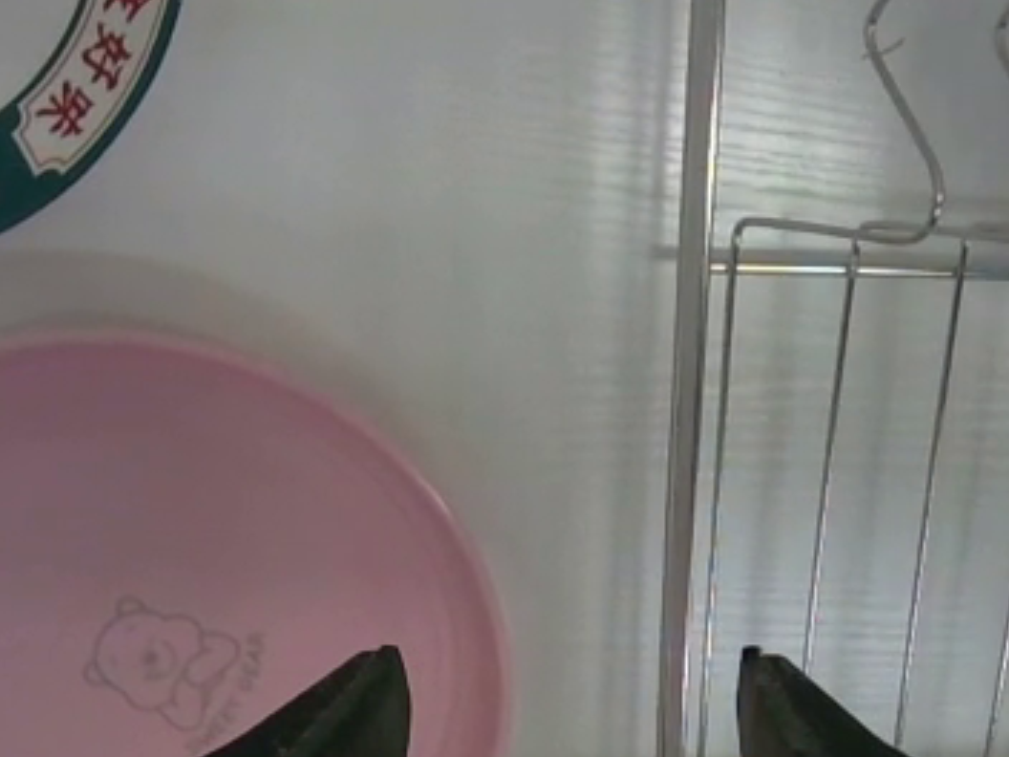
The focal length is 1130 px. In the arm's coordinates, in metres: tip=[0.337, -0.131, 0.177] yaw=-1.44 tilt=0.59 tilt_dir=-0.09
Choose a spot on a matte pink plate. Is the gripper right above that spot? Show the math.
Matte pink plate: pixel (70, 557)
Spot straight below the gripper: (500, 423)
Gap right in the image ~ -0.119 m
Gap up in the image ~ -0.034 m
Image right, in the arm's axes = (cos(yaw), sin(yaw)) = (cos(-1.44), sin(-1.44)) = (0.130, -0.991)
Image up, in the arm's axes = (-sin(yaw), cos(yaw)) = (0.991, 0.130)
Move = gap right * image right + gap up * image up = -0.119 * (0.130, -0.991) + (-0.034) * (0.991, 0.130) = (-0.049, 0.114) m
Goal = tip + move = (0.337, -0.131) + (-0.049, 0.114) = (0.288, -0.017) m
Distance to move = sqrt((-0.049)**2 + 0.114**2) = 0.124 m
Lined up (within 0.02 m)? 0.124 >= 0.02, so no
